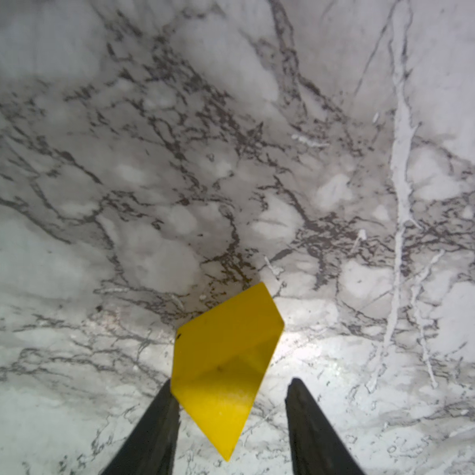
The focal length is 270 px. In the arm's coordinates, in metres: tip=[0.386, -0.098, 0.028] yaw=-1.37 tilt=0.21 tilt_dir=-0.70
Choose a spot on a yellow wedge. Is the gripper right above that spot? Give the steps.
Yellow wedge: pixel (222, 357)
Spot straight below the gripper: (229, 397)
Gap right in the image ~ -0.002 m
Gap up in the image ~ 0.019 m
Image right, in the arm's axes = (cos(yaw), sin(yaw)) = (cos(-1.37), sin(-1.37)) = (0.199, -0.980)
Image up, in the arm's axes = (-sin(yaw), cos(yaw)) = (0.980, 0.199)
Move = gap right * image right + gap up * image up = -0.002 * (0.199, -0.980) + 0.019 * (0.980, 0.199) = (0.018, 0.006) m
Goal = tip + move = (0.386, -0.098) + (0.018, 0.006) = (0.404, -0.092) m
Length of the move = sqrt(0.018**2 + 0.006**2) = 0.019 m
Lined up (within 0.02 m)? 0.019 < 0.02, so yes
